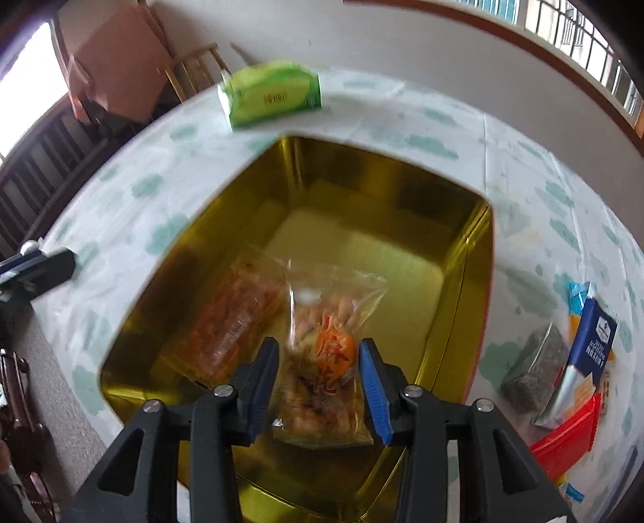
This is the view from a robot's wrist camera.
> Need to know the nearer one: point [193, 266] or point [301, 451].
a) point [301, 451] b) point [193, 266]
a)
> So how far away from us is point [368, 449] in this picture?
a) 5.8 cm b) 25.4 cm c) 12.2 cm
c)
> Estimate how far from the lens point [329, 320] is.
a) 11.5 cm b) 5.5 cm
a)
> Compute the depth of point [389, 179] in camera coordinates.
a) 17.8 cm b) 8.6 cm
a)
